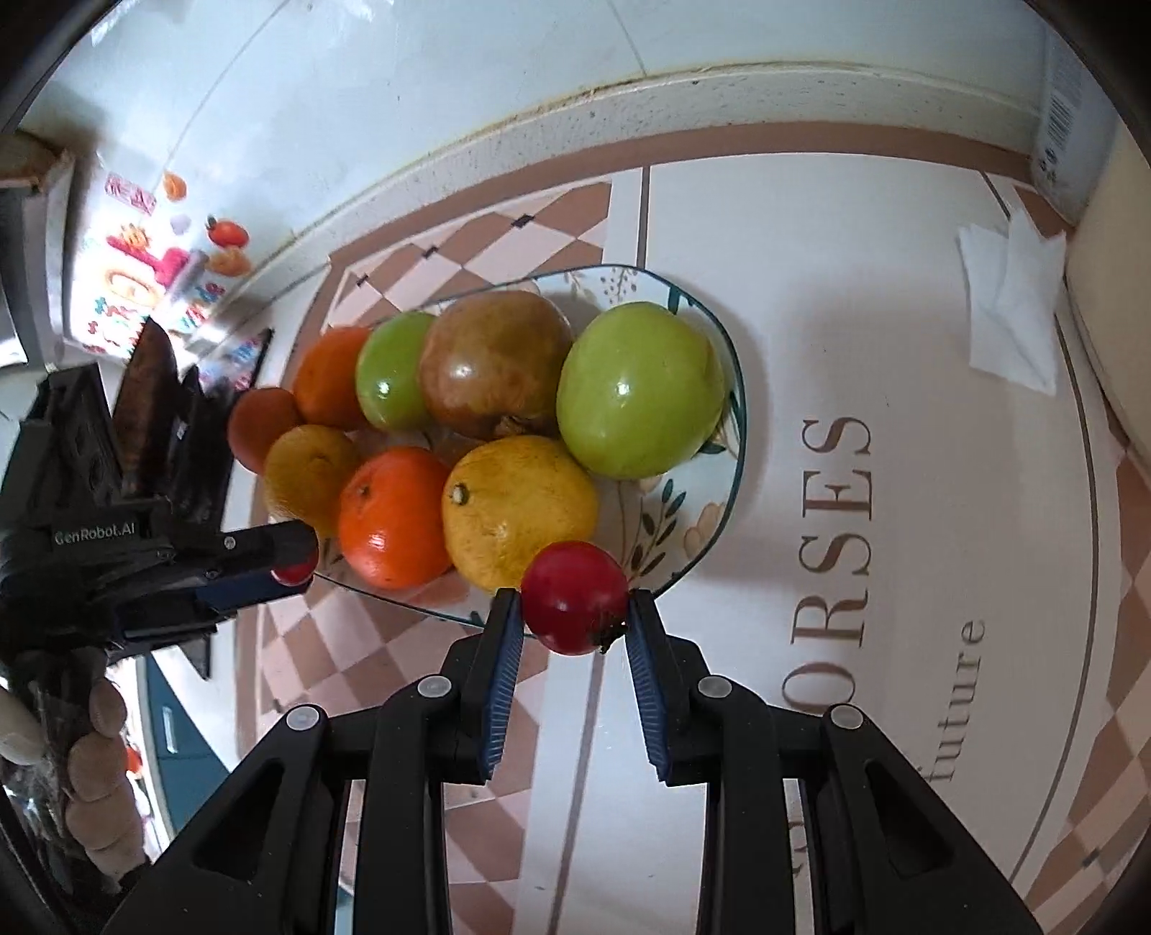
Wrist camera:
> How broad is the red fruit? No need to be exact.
roughly 3cm
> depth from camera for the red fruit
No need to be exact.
roughly 11cm
